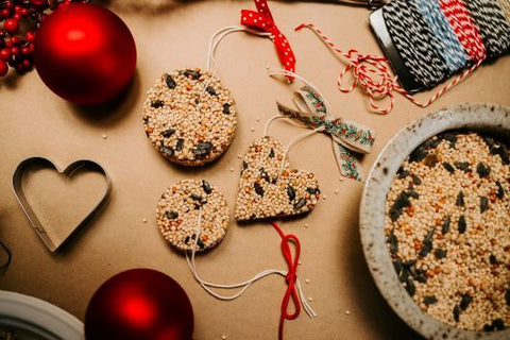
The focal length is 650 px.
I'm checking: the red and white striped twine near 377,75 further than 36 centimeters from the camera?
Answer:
yep
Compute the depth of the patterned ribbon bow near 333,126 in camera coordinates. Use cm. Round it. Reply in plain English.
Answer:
Roughly 50 centimeters from the viewpoint.
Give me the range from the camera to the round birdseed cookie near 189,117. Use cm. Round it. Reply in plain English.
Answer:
49 centimeters or so.
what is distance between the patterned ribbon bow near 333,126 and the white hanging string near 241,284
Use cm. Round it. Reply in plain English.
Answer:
Approximately 14 centimeters.
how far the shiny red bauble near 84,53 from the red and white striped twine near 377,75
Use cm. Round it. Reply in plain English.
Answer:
Roughly 23 centimeters.
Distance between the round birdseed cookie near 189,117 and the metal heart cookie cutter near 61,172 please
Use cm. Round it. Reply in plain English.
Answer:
roughly 11 centimeters
